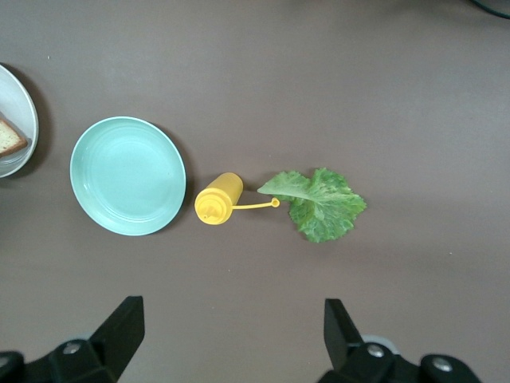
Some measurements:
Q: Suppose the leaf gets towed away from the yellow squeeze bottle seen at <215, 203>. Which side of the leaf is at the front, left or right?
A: Right.
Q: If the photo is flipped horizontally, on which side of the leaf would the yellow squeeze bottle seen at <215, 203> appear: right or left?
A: Right.
